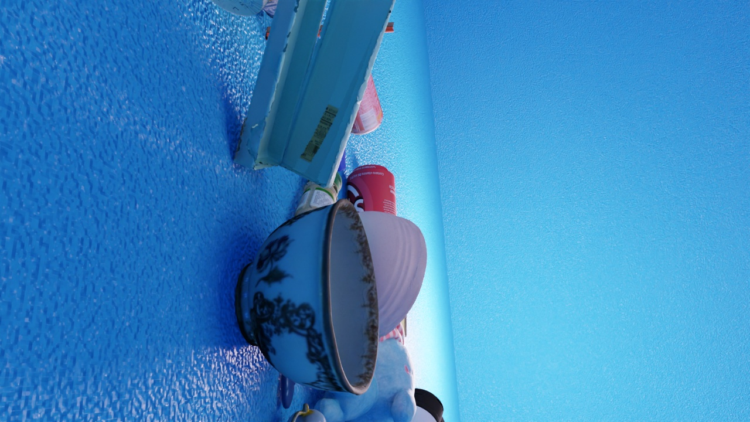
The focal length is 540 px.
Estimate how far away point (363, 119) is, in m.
0.664
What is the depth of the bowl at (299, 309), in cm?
45.5
